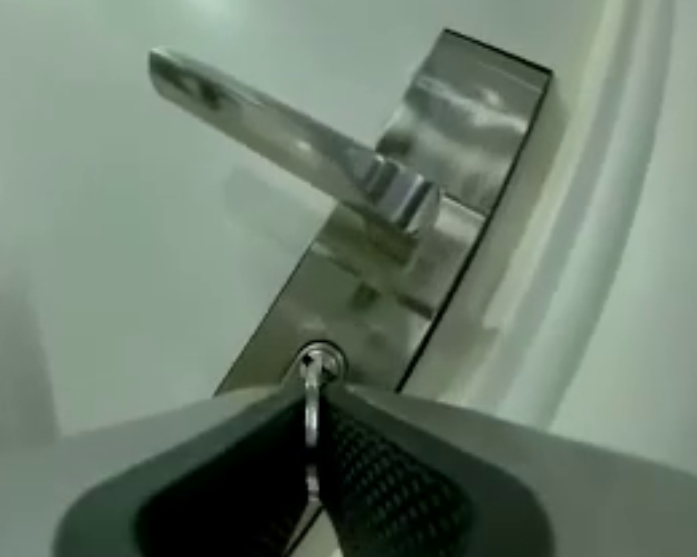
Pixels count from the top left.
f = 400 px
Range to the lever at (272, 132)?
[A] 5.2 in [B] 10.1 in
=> [A]
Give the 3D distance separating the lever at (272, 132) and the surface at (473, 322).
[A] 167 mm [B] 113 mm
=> [B]
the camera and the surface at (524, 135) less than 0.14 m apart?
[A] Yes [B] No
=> [B]
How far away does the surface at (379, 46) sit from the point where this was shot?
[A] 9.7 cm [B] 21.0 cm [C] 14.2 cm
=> [B]
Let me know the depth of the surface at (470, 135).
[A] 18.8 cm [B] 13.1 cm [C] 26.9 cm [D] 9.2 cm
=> [A]
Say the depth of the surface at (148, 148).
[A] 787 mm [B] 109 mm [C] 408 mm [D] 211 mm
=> [D]
